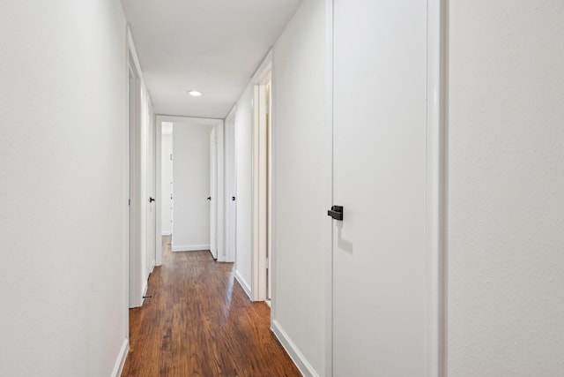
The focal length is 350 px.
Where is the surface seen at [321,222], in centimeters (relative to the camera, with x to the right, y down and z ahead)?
(21, 18, 185)

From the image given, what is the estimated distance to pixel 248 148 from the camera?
3652 millimetres

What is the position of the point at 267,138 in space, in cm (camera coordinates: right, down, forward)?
(-14, -50, 343)

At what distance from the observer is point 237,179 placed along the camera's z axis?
4234mm

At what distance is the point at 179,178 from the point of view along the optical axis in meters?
6.12

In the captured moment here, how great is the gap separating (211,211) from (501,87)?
5.25 m

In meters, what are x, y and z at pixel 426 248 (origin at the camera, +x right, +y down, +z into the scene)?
(0.44, 0.18, 1.06)

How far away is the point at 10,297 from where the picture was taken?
28.4 inches

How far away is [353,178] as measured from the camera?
151cm

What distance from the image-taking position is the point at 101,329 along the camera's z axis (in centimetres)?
162

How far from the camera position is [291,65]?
2.30 metres

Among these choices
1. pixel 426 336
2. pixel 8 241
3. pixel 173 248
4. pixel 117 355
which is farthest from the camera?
pixel 173 248

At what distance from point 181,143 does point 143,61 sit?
3.14 meters

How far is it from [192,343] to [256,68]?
2.37m

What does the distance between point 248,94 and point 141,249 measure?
1883mm

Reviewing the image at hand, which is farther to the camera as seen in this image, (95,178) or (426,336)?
(95,178)

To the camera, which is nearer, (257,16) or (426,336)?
(426,336)

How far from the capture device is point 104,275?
169 cm

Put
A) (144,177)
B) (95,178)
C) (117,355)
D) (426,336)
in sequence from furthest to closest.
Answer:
(144,177), (117,355), (95,178), (426,336)

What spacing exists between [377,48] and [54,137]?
3.77 feet

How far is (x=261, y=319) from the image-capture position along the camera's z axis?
2.99 metres

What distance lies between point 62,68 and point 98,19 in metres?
0.60

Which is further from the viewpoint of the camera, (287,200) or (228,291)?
(228,291)
